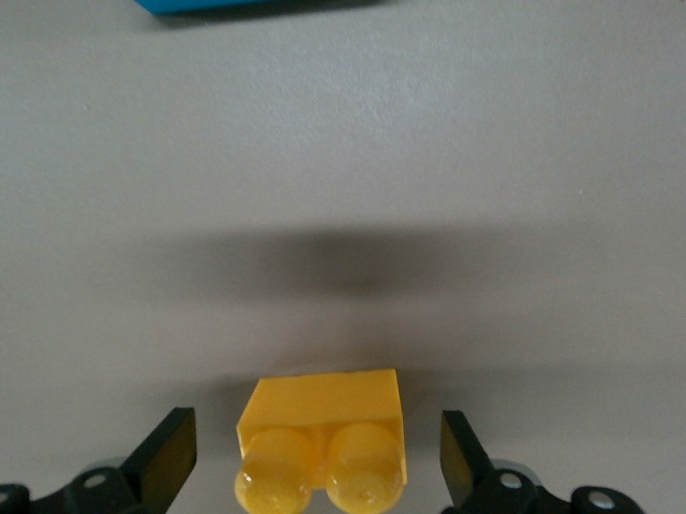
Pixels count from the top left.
<question>depth from camera for the yellow block at x=323, y=434</question>
<answer>15.3cm.</answer>
<question>Guess how far the point at x=232, y=54 is from the lens.</question>
<answer>15.8cm.</answer>
<question>what is distance of the point at x=10, y=281 to the camera</question>
<answer>18.1cm.</answer>
<question>depth of the point at x=81, y=338</question>
<answer>18.6cm.</answer>
<question>What's the z-distance of the point at x=80, y=446 from the camera?</question>
<answer>19.9cm.</answer>
<question>How far back from the lens is the point at x=299, y=239?</question>
<answer>17.3cm.</answer>
<question>Estimate the distance from the camera to the point at x=200, y=84.</question>
<answer>16.0cm.</answer>
<question>how far away is the point at x=389, y=72 from the camera in this shot</question>
<answer>15.8cm.</answer>
